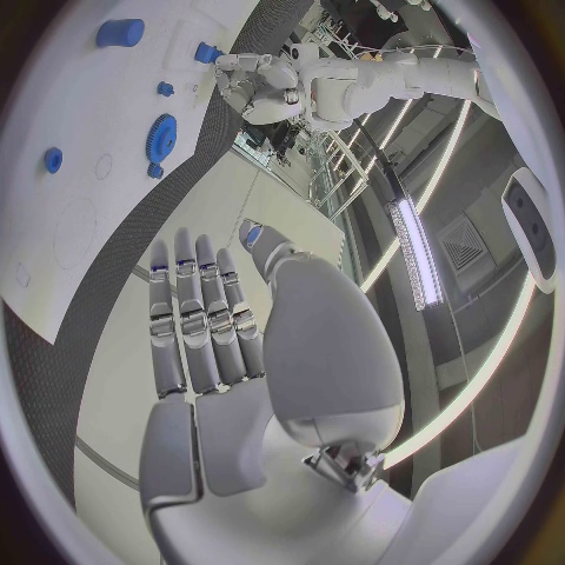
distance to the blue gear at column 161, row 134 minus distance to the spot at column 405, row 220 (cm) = -38.7
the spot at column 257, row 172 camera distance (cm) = 114.3
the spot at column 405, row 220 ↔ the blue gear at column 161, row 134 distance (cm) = 79.9
